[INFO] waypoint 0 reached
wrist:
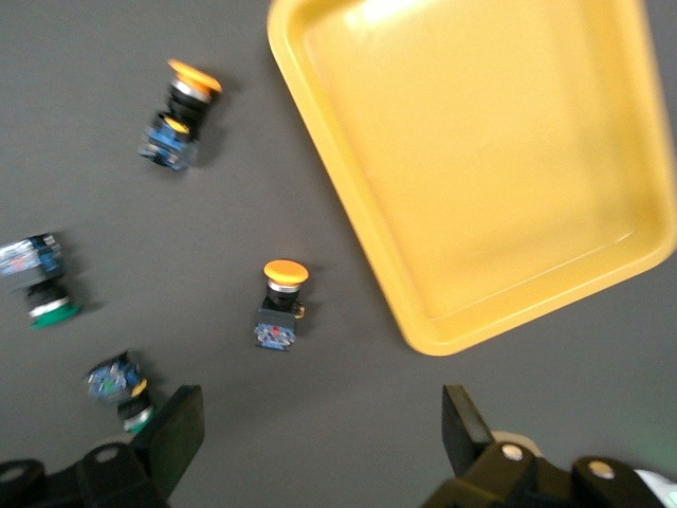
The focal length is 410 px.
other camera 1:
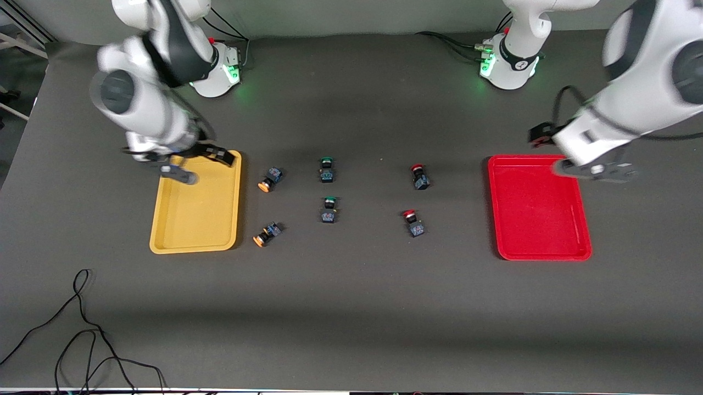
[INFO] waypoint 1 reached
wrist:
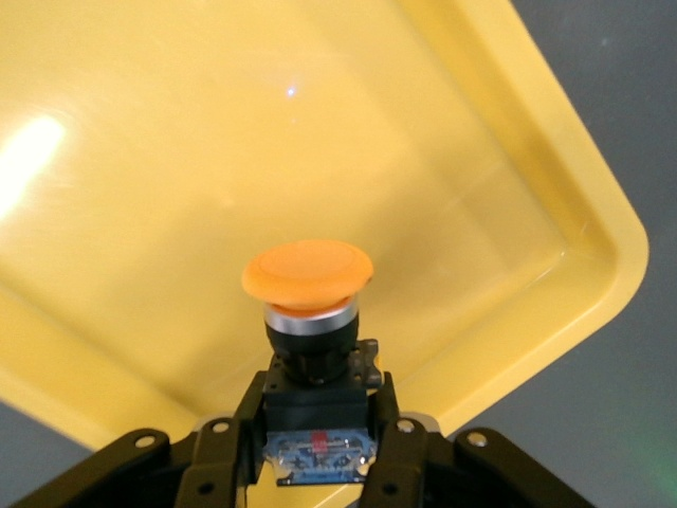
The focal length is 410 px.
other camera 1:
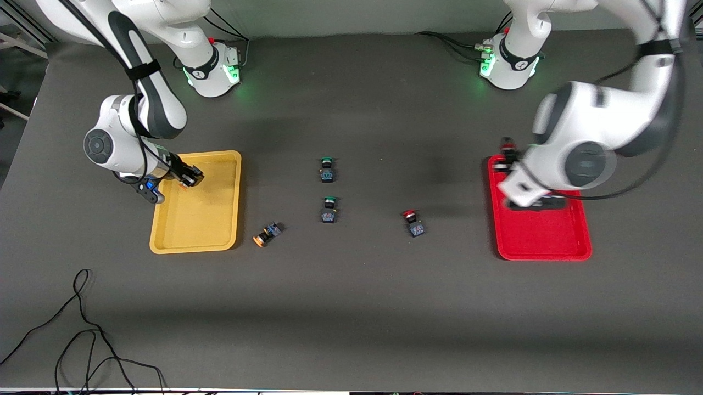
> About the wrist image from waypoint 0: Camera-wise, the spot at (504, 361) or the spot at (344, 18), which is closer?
the spot at (344, 18)
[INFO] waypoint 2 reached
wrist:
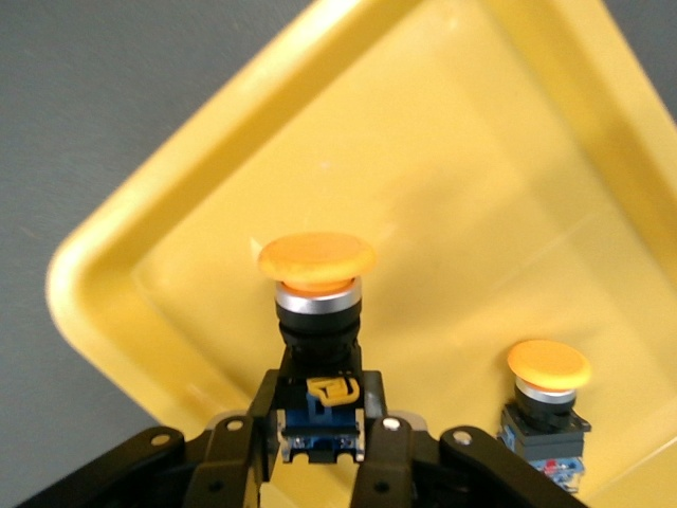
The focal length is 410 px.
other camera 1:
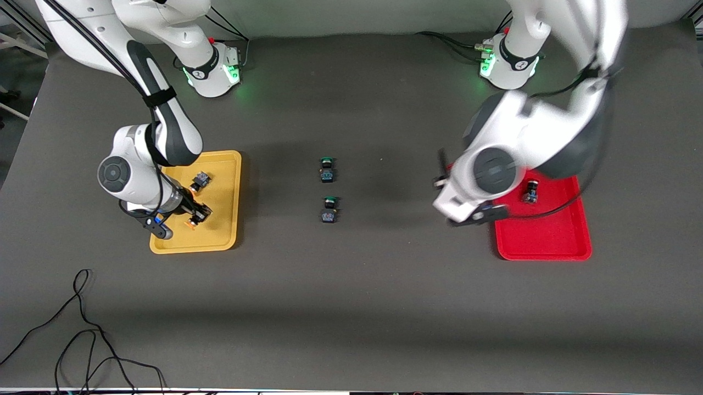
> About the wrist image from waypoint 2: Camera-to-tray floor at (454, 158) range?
198 mm
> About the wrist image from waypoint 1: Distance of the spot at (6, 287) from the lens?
192 mm
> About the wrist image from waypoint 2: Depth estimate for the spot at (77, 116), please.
189 mm
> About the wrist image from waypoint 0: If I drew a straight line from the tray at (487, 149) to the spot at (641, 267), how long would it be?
178 mm
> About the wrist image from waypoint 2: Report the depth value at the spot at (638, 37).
189 mm
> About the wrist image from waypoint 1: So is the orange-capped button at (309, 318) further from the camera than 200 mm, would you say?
no
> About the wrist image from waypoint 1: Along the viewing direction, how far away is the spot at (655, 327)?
242 mm
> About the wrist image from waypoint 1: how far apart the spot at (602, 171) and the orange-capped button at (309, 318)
140 mm
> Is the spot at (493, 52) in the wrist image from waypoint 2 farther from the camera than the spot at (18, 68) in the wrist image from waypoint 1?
yes
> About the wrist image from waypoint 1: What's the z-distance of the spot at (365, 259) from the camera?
130 mm
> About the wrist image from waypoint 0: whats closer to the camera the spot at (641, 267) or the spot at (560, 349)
the spot at (641, 267)
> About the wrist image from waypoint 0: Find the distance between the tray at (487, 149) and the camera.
357 mm
